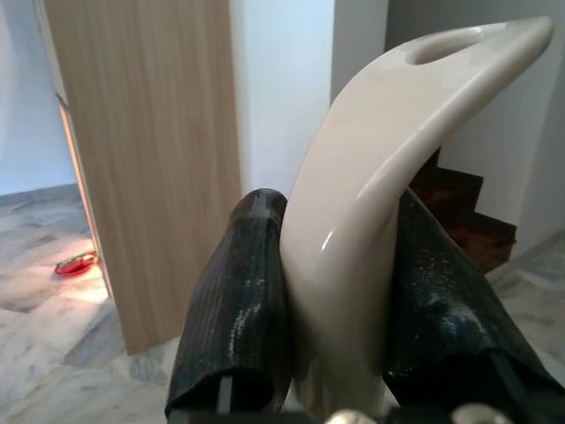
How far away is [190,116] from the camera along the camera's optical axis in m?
0.994

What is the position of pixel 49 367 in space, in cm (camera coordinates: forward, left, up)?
(113.7, 73.9, -51.5)

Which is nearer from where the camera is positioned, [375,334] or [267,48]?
[375,334]

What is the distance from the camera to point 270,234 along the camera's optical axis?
0.215ft

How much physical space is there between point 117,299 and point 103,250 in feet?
0.574

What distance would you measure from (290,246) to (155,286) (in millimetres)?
1173

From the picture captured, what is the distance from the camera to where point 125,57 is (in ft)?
2.878

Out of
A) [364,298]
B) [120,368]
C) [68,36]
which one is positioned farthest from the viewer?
[120,368]

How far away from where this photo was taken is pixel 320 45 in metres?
0.760

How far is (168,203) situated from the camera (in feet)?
3.455

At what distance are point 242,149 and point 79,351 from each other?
34.52 inches

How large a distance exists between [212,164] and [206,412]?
1051 mm

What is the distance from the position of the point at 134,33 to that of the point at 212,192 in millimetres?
474

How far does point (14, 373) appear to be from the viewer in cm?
112.6

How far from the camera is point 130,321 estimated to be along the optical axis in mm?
1132

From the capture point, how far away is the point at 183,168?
40.85 inches

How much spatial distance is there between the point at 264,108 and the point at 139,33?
1.157ft

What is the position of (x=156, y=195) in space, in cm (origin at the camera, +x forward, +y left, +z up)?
(102.7, 35.9, 3.3)

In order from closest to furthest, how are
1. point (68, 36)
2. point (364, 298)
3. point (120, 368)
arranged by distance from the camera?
point (364, 298), point (68, 36), point (120, 368)

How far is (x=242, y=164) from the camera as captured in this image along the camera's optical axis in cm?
113.2

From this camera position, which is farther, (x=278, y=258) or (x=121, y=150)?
(x=121, y=150)

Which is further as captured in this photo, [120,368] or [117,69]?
[120,368]

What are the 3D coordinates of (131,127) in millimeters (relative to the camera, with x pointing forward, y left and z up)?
(933, 391, 208)
